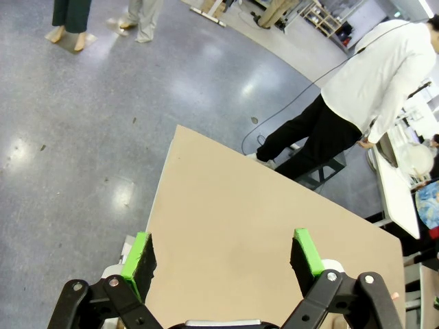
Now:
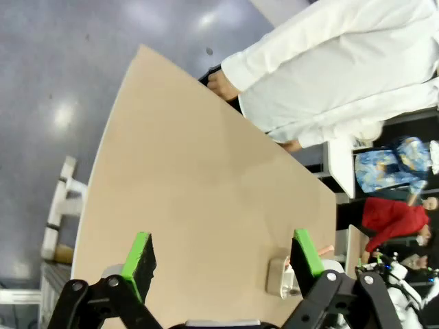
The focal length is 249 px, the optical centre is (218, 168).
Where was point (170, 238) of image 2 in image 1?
[223, 307]
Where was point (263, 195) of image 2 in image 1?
[320, 255]
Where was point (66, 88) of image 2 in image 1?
[121, 171]
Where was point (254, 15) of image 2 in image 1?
[290, 75]
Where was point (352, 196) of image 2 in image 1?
[417, 237]
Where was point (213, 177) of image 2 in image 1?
[265, 245]
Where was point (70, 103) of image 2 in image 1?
[126, 185]
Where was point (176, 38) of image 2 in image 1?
[220, 112]
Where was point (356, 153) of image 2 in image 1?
[414, 192]
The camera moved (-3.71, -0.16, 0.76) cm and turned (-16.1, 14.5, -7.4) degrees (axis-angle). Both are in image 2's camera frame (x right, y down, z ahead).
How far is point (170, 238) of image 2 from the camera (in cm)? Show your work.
In image 1: (223, 307)
Lens distortion: too large to triangulate
Estimated depth: about 43.5 cm
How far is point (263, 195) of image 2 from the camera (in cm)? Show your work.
In image 1: (320, 255)
Lens distortion: too large to triangulate
Estimated depth: about 67.7 cm
